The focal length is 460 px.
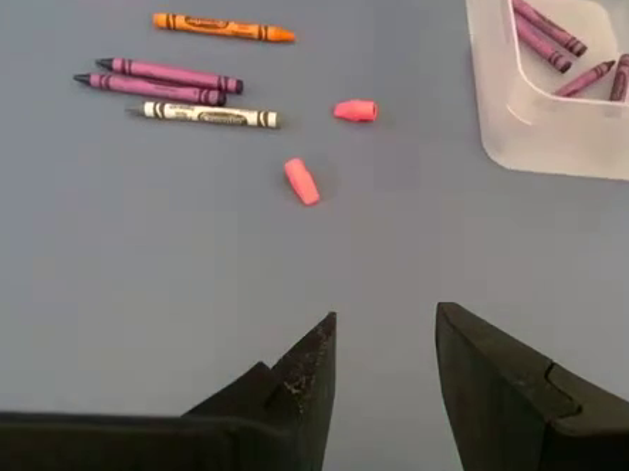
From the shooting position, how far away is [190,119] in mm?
276

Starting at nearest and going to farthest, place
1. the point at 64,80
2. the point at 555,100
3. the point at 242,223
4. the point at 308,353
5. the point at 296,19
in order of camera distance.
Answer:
the point at 308,353 → the point at 555,100 → the point at 242,223 → the point at 64,80 → the point at 296,19

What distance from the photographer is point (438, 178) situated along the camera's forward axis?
0.266m

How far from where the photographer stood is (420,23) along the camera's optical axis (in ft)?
1.057

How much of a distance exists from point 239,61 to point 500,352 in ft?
0.887

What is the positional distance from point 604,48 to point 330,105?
0.679ft

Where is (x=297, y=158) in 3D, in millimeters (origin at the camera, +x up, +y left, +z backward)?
(45, 10, -268)

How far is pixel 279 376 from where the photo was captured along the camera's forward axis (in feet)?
0.222

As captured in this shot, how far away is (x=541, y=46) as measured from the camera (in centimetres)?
30.8

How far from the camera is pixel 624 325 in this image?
0.230m

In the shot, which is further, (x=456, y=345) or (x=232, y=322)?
(x=232, y=322)

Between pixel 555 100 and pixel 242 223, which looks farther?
pixel 242 223

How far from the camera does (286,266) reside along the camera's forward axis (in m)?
0.238

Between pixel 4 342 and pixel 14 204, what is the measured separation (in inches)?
2.93

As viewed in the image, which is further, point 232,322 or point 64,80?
point 64,80

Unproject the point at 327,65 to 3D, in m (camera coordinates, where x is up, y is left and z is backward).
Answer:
(0.110, -0.008, -0.300)

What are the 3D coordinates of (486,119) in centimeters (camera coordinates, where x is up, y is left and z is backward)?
(6.9, -10.2, -27.0)

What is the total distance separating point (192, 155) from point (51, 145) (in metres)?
0.079

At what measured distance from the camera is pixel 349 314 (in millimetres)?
227

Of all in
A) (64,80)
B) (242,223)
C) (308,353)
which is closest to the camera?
(308,353)

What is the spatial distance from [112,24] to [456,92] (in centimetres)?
23.0

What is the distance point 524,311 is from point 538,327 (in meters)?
0.010

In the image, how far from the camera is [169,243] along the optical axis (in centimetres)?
24.0
